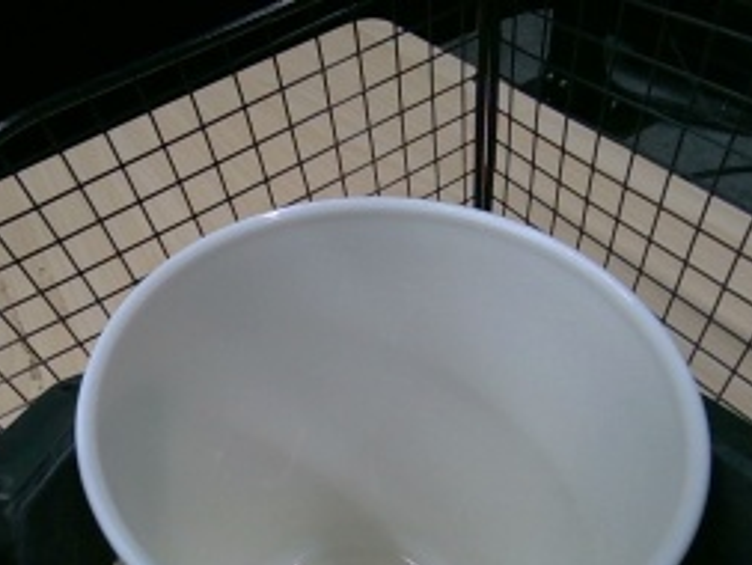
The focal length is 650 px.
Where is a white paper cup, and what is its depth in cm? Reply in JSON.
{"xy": [387, 492], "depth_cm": 12.1}
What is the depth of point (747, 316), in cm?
27.2
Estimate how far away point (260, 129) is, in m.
0.432
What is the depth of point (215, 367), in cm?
9.1
